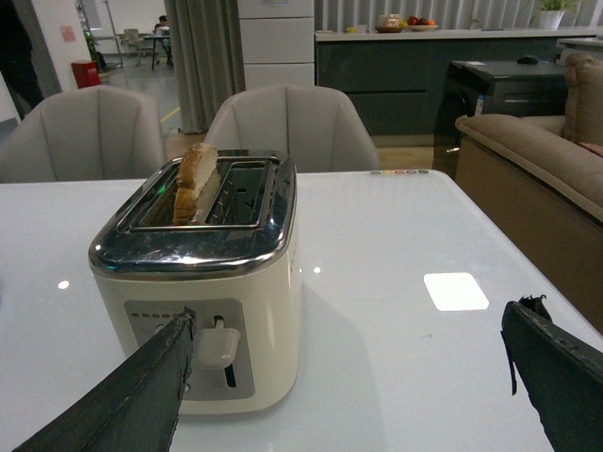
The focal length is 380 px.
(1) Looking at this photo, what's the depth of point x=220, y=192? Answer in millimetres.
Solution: ~365 millimetres
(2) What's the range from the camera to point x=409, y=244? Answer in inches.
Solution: ~24.1 inches
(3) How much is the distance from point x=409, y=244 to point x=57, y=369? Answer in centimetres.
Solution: ~50.7 centimetres
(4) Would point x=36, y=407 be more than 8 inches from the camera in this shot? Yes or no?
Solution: yes
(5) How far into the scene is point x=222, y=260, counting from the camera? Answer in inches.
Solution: ~9.9 inches
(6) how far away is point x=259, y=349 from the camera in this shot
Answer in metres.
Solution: ~0.289 metres
